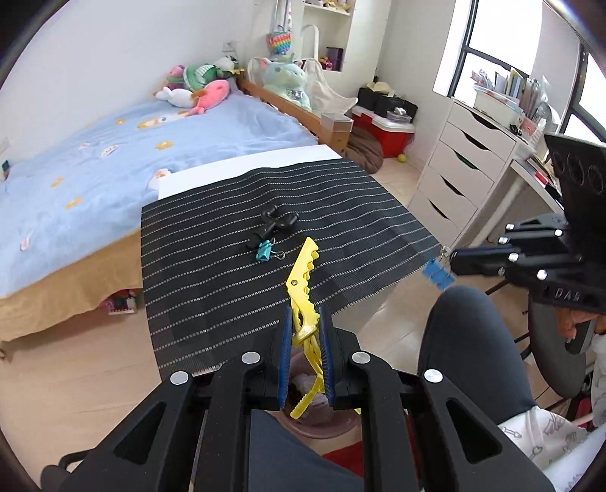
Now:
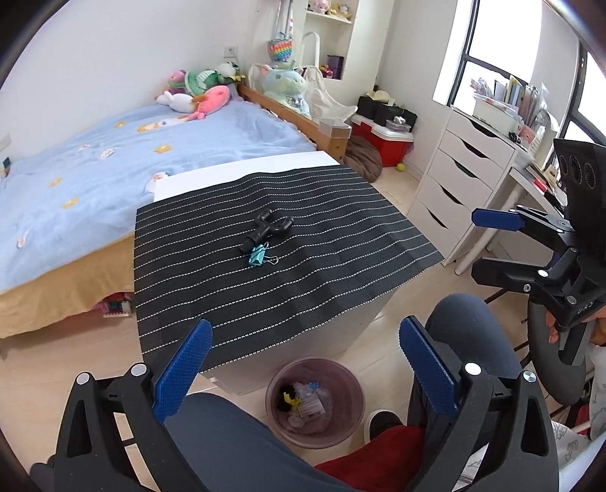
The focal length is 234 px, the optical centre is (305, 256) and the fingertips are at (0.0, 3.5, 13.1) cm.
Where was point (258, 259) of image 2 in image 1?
[265, 255]
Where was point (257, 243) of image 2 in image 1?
[263, 239]
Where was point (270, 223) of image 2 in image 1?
[276, 218]
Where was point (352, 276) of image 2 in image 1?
[357, 270]
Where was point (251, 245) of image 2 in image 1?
[258, 240]
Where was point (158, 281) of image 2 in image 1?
[167, 278]
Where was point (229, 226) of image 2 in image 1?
[235, 222]
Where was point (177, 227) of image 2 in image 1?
[183, 224]
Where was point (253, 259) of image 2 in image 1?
[261, 255]
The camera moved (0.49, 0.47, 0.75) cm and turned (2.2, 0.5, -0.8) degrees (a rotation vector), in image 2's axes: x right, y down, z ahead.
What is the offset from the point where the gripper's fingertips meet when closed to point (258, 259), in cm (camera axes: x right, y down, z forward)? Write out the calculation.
Match in image 1: (265, 255)
Lens distortion: small
With the camera's turn undone = (265, 255) rotated by (-2.2, -0.5, 0.8) degrees = (263, 263)
Shift in x = 263 - 258 = 5 px, too small to triangulate
Depth by eye ≈ 27.4 cm
Right of the camera = (x - centre x) × depth / focal length = (258 - 305) × 27.4 / 234 = -5.5 cm
Down from the camera = (y - centre y) × depth / focal length = (259 - 256) × 27.4 / 234 = 0.4 cm
Offset = (right, down, depth) - fingertips = (-5.5, 0.4, 27.4) - (0.0, 3.5, 13.1) = (-5.5, -3.1, 14.3) cm
Between the fingers? no
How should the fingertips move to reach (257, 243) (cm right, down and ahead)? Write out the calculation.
Match in image 1: (263, 239)
Lens distortion: small
With the camera's turn undone = (263, 239) rotated by (-2.2, -0.5, 0.8) degrees = (261, 247)
Shift in x = 261 - 257 = 4 px, too small to triangulate
Depth by eye ≈ 28.9 cm
Right of the camera ≈ -6.1 cm
Down from the camera ≈ -1.6 cm
Offset = (right, down, depth) - fingertips = (-6.1, -1.6, 28.9) - (0.0, 3.5, 13.1) = (-6.1, -5.1, 15.8) cm
Between the fingers? no
